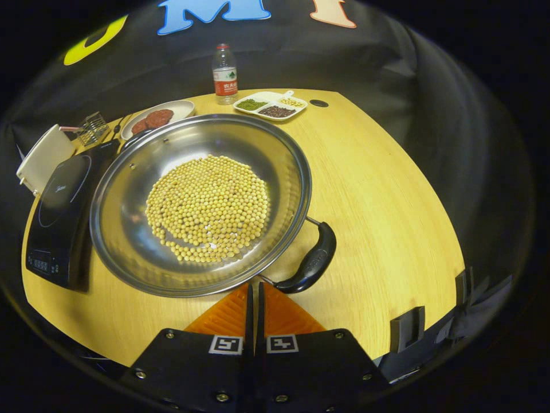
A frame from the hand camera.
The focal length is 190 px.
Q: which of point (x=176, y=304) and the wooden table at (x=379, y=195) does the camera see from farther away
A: That would be the wooden table at (x=379, y=195).
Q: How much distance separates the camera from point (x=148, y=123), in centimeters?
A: Around 33.2 cm.
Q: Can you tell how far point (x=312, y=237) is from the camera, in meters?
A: About 0.219 m from the camera.
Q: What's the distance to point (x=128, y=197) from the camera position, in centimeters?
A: It's about 19.4 cm away.
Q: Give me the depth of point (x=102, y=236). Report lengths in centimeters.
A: Roughly 13.5 cm from the viewpoint.
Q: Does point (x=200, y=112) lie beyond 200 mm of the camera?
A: yep
